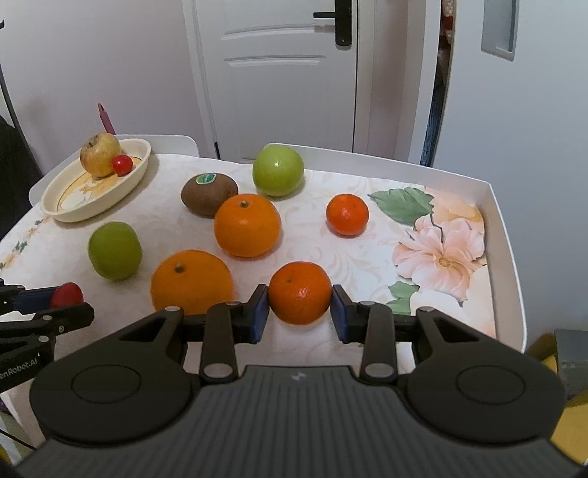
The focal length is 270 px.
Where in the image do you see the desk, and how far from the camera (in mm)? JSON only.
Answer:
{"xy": [368, 265], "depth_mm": 225}

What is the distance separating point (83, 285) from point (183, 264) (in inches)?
5.94

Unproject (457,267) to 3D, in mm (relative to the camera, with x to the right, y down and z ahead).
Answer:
(144, 37, 215)

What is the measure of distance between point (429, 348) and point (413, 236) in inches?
7.81

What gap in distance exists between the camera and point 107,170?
0.343 m

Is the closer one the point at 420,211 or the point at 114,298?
the point at 114,298

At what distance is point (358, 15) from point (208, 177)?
0.970m

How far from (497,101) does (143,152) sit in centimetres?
50.3

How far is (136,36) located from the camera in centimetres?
78.3

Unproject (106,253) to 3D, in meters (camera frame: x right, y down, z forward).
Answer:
(-0.162, 0.023, 0.191)

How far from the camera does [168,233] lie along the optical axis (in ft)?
0.867

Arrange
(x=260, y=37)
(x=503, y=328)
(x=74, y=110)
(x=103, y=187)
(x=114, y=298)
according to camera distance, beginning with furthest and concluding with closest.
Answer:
(x=260, y=37) → (x=74, y=110) → (x=103, y=187) → (x=114, y=298) → (x=503, y=328)

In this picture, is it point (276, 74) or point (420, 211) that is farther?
point (276, 74)

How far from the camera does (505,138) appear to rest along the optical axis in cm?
26.7

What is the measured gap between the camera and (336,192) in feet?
0.982

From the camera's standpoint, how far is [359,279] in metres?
0.215

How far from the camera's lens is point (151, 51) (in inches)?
35.25

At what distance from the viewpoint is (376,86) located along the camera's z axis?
3.218 feet
